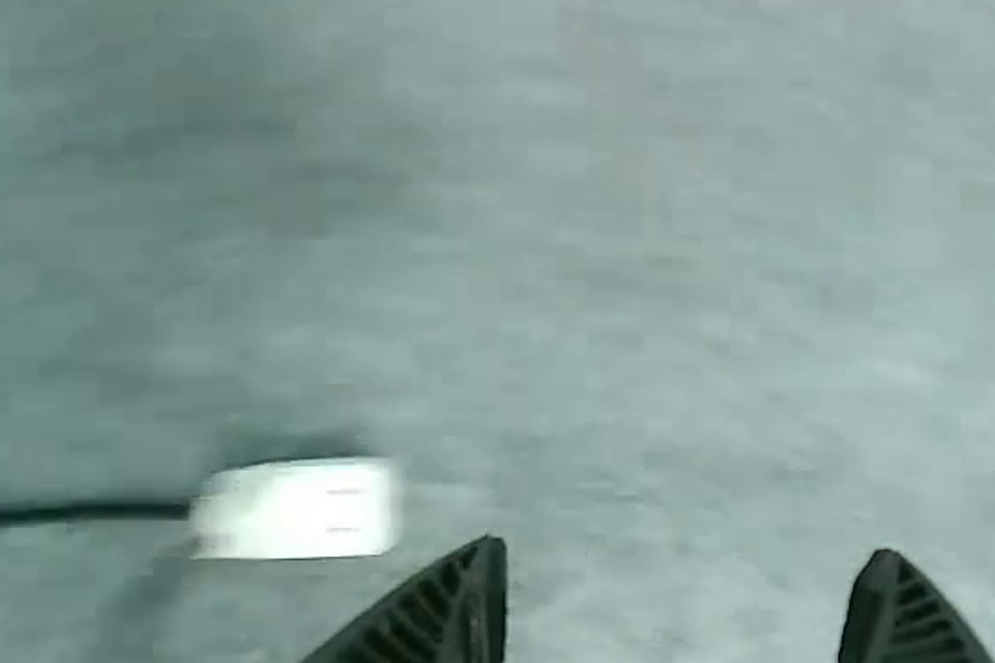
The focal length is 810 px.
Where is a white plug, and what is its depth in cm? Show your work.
Location: (318, 507)
Opposite edges: (191, 512), (397, 505)
Size in pixels = sqrt((397 - 191)^2 + (512 - 505)^2) = 206 px
True size ≈ 6.8 cm
Depth = focal length * true size / size in pixels = 810 * 6.8 / 206 = 26.7 cm
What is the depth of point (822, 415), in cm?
27.3
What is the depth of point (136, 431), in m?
0.270
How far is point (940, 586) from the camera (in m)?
0.274
